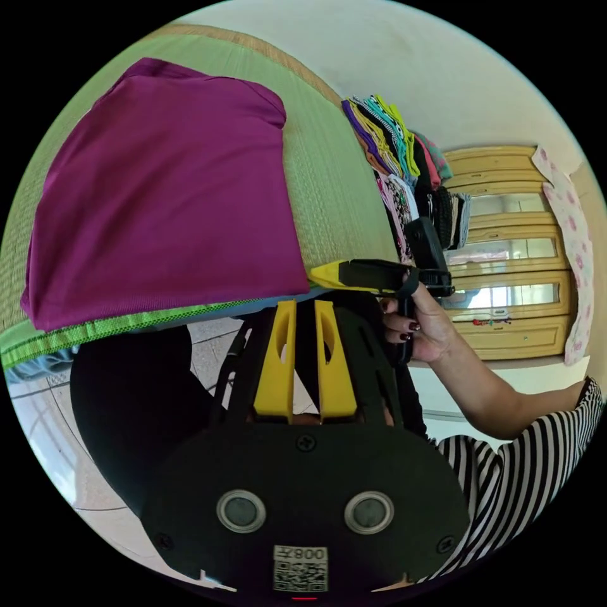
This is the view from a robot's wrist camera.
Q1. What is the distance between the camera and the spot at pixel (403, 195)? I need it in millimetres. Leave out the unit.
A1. 675

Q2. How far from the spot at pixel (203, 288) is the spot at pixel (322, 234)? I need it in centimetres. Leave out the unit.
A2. 24

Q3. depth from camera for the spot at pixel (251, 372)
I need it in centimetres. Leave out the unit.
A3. 7

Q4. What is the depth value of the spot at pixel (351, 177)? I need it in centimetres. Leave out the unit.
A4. 47

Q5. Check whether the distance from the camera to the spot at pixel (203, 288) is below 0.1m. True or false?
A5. False

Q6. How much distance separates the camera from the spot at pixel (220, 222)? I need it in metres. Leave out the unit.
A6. 0.16

